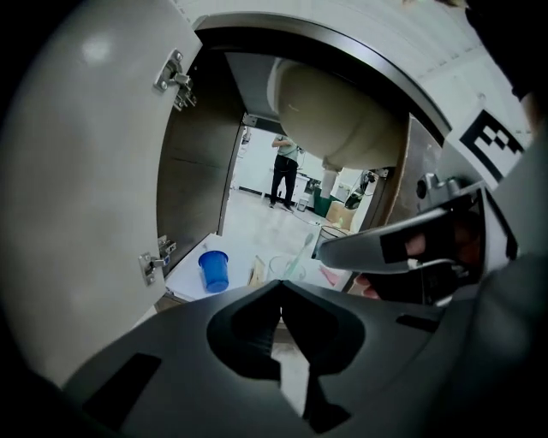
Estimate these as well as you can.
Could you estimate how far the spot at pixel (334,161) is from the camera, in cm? 34.5 centimetres
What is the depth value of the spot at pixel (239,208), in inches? 67.8 inches
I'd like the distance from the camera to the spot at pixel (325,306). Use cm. 6.1 centimetres
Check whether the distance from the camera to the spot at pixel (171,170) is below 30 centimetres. yes
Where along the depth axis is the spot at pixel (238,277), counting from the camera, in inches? 12.5 inches
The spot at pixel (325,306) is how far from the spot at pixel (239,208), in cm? 175.4 centimetres
